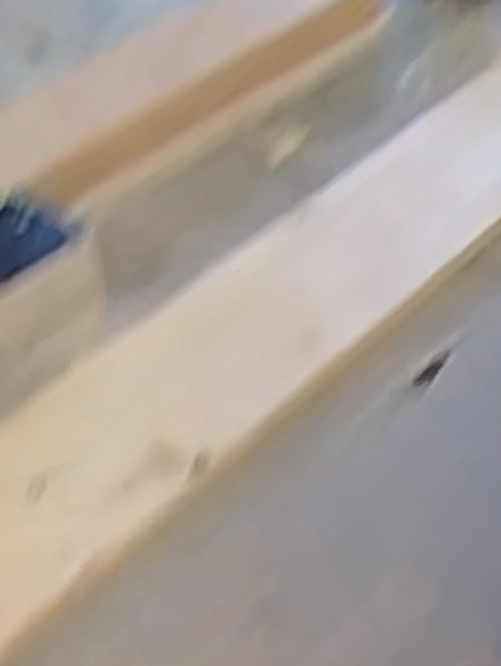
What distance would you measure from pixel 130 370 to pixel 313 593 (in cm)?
21.6

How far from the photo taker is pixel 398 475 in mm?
689

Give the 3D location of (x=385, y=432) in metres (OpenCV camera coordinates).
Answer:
(0.094, 0.070, 0.724)

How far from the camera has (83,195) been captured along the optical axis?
0.904 m

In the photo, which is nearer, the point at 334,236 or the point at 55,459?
the point at 55,459

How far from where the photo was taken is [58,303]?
77.3cm

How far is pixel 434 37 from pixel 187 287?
457 mm

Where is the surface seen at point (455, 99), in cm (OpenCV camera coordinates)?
(18.5, -20.8, 97.6)

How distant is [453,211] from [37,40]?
536mm

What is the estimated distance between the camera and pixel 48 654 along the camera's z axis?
0.592m

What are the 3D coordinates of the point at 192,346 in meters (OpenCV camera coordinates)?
(-0.042, 0.011, 0.757)

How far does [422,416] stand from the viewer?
0.736 meters

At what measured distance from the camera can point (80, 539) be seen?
647 millimetres

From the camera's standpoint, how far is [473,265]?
0.835 meters

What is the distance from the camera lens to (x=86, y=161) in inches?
35.13

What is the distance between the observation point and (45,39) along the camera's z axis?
117.3 centimetres

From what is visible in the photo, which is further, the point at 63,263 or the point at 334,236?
the point at 334,236

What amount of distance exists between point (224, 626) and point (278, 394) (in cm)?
18.2

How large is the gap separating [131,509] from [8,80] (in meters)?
0.663

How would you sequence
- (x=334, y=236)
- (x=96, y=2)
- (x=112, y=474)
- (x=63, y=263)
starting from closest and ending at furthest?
1. (x=112, y=474)
2. (x=63, y=263)
3. (x=334, y=236)
4. (x=96, y=2)

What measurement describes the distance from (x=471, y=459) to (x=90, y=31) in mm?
707

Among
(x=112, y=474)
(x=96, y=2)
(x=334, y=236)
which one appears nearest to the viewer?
(x=112, y=474)
